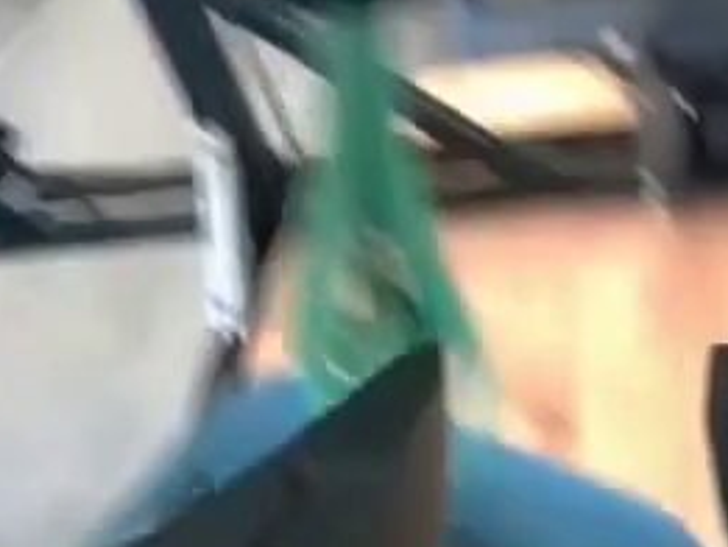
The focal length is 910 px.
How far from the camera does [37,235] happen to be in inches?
31.89

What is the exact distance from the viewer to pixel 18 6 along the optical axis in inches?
127.48

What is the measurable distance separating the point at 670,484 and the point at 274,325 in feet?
1.012

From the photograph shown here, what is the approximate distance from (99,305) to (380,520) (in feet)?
6.866

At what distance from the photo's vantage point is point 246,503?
0.225ft

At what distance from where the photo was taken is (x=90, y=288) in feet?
6.986

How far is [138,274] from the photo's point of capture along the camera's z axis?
212.2 centimetres

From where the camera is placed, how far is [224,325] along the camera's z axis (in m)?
0.689

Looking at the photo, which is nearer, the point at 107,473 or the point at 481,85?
the point at 481,85

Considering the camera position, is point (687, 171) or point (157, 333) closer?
point (687, 171)

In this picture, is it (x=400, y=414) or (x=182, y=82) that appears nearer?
(x=400, y=414)

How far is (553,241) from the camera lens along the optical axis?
0.659 m

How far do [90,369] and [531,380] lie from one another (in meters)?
1.524

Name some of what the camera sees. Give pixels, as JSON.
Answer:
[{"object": "green cable", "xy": [344, 62]}]

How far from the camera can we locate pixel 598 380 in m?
0.566

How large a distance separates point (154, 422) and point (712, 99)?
1421 mm

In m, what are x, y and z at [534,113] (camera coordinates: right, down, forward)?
(0.146, -0.137, 0.757)

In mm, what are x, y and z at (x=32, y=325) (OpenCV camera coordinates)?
(-707, 108, 2104)
